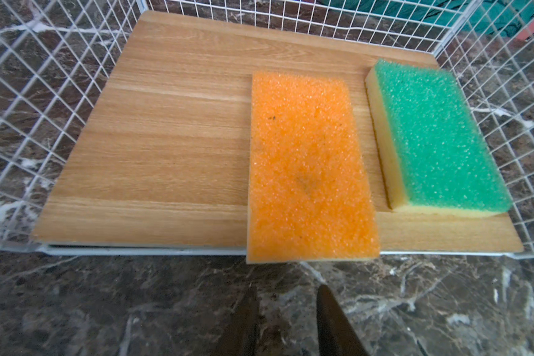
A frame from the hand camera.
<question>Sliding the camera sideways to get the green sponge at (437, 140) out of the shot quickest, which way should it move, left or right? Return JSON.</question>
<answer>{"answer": "left"}</answer>
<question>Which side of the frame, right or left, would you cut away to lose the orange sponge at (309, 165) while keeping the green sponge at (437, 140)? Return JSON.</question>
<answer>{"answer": "left"}</answer>
